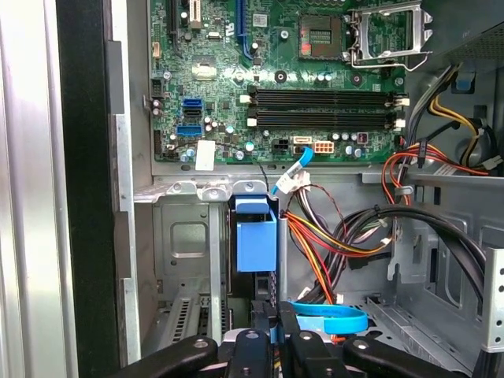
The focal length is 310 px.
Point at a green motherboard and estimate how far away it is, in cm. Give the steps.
Position in the image: (250, 75)
Opposite edges: (151, 81), (403, 81)
Span in pixels = 403 - 151 = 252 px
True span ~ 24.2 cm
Distance = focal length * true span / span in pixels = 310 * 24.2 / 252 = 29.8 cm
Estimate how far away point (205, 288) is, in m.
0.32
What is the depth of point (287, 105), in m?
0.29
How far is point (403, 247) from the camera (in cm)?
27.7
